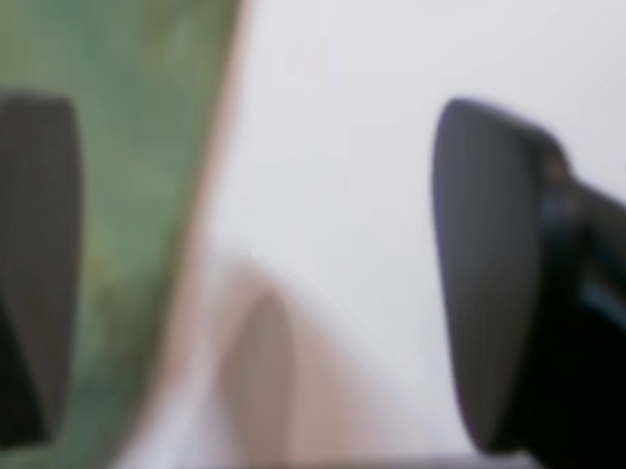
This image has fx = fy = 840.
So how far is point (3, 25) from point (323, 411)? In inches, please. A rough figure will do.
4 inches
Estimate depth: point (174, 118). In inches, please. A rough figure will do.
6 inches
Give the depth of point (247, 118) relative to the camera. In inches, please. A rough figure will do.
6 inches
What's the distance from my viewpoint to point (309, 375)? In inches, please. A rough figure will do.
6 inches
Depth estimate for point (323, 411), please. In inches, please. A rough figure will do.
6 inches
Distance of point (255, 248) from the lens? In inches, please. A rough figure will do.
6 inches
